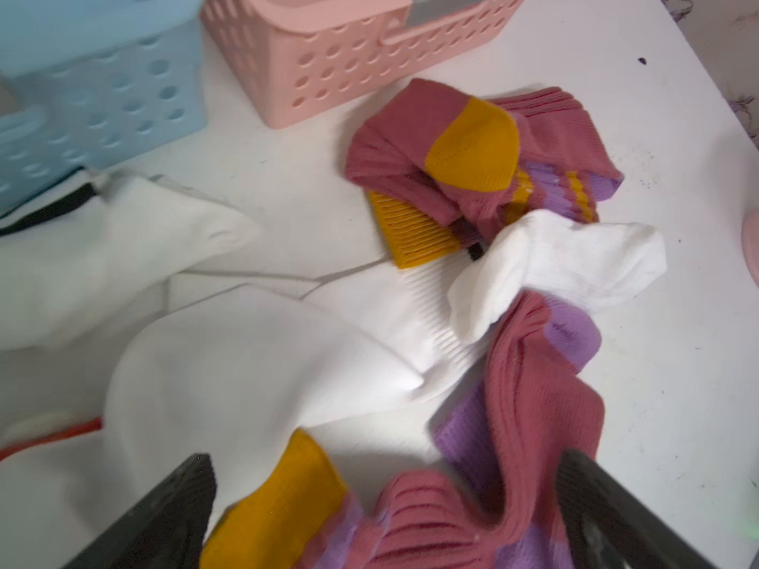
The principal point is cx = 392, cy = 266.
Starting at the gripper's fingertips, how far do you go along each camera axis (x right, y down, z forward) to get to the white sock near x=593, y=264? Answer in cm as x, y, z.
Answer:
[11.9, -5.1, 11.4]
